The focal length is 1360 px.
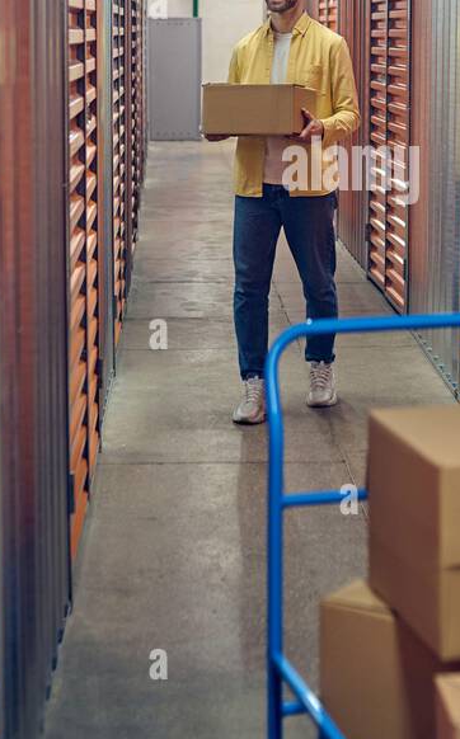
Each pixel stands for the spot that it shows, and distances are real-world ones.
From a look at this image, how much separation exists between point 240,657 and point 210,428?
2.37m

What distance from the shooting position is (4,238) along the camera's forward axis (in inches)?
113

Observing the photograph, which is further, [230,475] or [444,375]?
[444,375]

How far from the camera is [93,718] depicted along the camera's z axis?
12.3ft

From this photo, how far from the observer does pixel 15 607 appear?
3.00 m

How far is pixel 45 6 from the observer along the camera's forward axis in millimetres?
3535

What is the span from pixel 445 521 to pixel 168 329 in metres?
6.44

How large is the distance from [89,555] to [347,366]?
9.61 feet

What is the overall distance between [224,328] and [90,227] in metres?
2.76

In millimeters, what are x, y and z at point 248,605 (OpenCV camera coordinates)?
(63, 739, 4427)

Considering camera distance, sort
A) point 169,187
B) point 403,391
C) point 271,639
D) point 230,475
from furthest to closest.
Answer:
1. point 169,187
2. point 403,391
3. point 230,475
4. point 271,639

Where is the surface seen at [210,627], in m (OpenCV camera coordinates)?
(-0.05, 0.78, 4.26)

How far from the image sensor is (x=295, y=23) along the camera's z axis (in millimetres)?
6230

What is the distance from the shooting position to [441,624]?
215cm

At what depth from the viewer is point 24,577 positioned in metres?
3.16

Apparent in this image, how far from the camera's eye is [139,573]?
470 cm

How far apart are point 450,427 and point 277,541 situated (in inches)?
24.4

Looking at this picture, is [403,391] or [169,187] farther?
[169,187]

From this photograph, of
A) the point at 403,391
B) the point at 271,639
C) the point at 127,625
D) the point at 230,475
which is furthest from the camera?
the point at 403,391

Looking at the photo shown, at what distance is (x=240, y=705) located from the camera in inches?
149

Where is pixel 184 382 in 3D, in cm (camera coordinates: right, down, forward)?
(-23, 6, 722)

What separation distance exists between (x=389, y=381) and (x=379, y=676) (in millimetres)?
4786
